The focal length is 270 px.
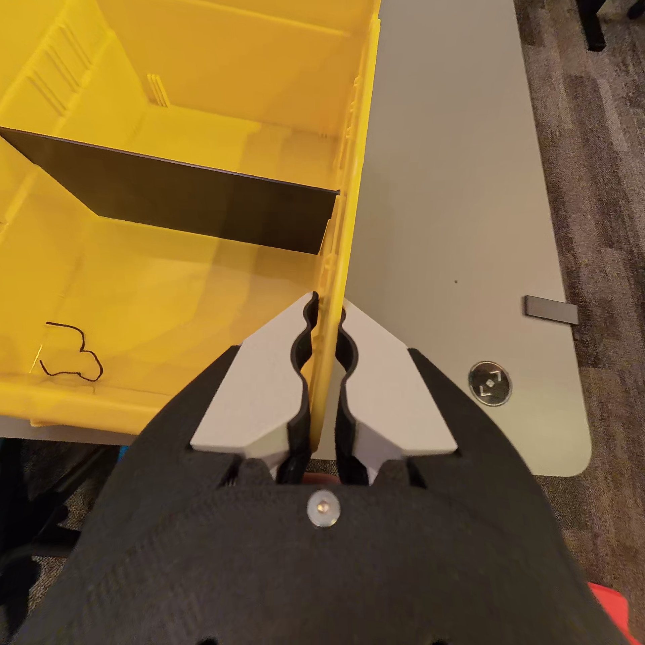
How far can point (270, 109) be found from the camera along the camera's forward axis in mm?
246

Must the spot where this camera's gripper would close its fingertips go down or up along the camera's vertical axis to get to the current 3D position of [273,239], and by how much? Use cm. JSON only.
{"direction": "up", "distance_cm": 5.0}

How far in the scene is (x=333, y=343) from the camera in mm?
113

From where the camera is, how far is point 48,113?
174 millimetres

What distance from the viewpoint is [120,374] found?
0.616 feet

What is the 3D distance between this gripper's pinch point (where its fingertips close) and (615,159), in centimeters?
187.8

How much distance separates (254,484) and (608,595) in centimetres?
127.6

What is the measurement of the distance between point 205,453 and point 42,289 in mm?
212

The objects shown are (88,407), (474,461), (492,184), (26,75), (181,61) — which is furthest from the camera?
(492,184)

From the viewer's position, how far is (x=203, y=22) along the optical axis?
0.20 meters

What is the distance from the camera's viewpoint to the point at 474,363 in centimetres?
21.7

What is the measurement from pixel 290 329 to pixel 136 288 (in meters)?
0.16

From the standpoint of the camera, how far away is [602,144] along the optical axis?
1.26 metres

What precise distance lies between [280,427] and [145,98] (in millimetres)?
324

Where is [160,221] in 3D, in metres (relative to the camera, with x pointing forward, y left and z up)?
(0.210, 0.126, 0.078)

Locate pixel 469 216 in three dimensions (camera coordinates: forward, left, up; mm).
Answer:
(255, -138, 100)

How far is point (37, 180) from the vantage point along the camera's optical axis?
0.17 metres

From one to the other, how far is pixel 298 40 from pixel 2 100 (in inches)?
7.44

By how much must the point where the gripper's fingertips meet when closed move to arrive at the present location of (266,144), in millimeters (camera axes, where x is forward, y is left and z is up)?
(99, 52, 150)

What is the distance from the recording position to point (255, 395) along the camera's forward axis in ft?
0.25

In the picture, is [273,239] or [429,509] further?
[273,239]

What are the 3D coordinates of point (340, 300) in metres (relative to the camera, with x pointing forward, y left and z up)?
(0.116, -0.008, 0.009)

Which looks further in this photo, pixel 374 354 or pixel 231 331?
pixel 231 331

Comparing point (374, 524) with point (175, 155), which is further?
point (175, 155)

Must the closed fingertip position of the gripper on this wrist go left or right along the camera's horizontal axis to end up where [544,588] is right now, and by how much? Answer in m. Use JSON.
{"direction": "right", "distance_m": 0.033}

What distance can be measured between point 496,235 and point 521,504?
0.853 ft

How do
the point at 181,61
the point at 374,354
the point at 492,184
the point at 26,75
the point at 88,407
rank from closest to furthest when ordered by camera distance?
the point at 374,354
the point at 88,407
the point at 26,75
the point at 181,61
the point at 492,184
